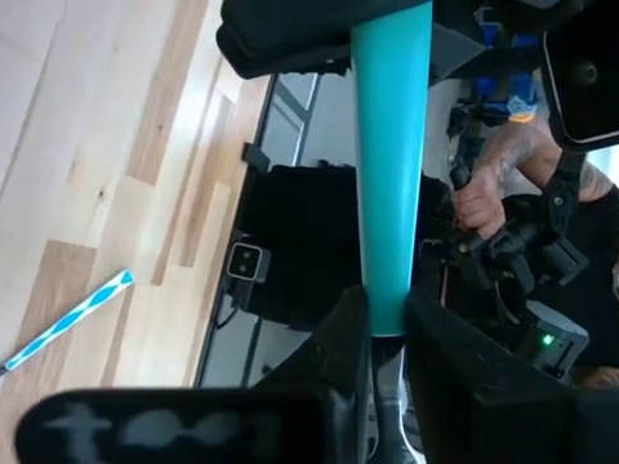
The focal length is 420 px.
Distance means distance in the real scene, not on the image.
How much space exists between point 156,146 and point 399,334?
40.0 centimetres

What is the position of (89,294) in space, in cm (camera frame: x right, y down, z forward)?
(-19.8, 5.7, 39.8)

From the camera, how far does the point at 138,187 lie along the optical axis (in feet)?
1.413

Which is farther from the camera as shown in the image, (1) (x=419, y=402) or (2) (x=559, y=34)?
(2) (x=559, y=34)

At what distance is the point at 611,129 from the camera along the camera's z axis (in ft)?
0.429

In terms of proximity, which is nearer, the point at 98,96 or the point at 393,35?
the point at 393,35

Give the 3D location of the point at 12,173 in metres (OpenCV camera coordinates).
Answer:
(-0.218, -0.043, 0.330)

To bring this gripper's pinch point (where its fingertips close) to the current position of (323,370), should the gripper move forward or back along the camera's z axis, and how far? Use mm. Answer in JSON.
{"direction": "back", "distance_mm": 43}

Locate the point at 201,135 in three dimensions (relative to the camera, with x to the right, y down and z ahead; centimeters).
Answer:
(-12.3, -11.1, 49.7)

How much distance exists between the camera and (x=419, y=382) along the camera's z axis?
0.090m

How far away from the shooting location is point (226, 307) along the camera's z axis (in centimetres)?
57.8

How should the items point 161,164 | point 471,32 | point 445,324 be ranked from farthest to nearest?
point 161,164
point 471,32
point 445,324

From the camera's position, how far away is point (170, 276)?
1.595 ft

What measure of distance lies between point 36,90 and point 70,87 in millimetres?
27

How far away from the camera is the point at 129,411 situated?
0.036 meters

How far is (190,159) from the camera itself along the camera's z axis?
0.488 meters

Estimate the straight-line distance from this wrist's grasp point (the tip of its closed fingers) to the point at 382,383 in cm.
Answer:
2.1

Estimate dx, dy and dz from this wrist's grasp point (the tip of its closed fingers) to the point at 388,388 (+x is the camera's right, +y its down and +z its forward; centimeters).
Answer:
(0.0, 2.2, 0.2)

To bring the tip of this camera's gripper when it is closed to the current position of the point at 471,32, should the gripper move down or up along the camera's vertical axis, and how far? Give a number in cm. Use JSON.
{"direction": "up", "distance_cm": 8.0}

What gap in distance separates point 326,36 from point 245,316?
574 millimetres

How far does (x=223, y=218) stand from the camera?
554 mm

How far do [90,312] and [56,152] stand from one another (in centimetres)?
14.5

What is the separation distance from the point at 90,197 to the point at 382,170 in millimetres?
357

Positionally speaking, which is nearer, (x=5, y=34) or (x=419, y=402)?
(x=419, y=402)

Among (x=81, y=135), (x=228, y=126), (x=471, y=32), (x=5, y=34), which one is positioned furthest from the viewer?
(x=228, y=126)

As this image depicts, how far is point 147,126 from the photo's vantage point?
430 mm
